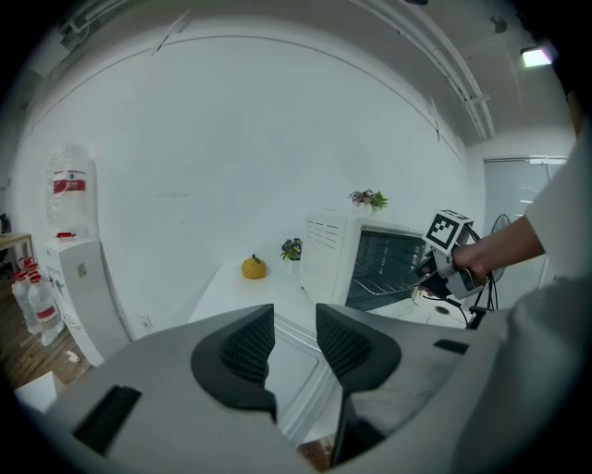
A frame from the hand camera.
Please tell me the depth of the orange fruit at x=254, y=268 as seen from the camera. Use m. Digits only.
0.515
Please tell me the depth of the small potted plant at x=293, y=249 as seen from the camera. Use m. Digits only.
0.598
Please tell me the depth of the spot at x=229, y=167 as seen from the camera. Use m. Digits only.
0.529
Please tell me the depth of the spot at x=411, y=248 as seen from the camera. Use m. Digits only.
0.409
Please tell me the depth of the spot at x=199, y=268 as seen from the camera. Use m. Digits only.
0.560
